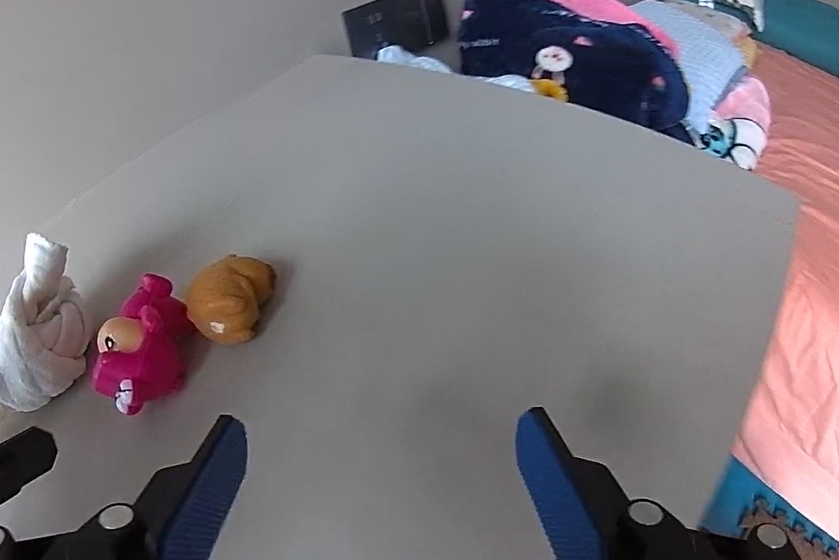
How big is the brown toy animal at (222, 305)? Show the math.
True size ≈ 4.1 cm
Endpoints: (208, 338), (245, 257)
Size in pixels = √((245 − 208)² + (338 − 257)²) = 89 px
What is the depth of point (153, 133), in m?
0.40
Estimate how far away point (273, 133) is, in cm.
35.9
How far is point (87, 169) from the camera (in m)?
0.37
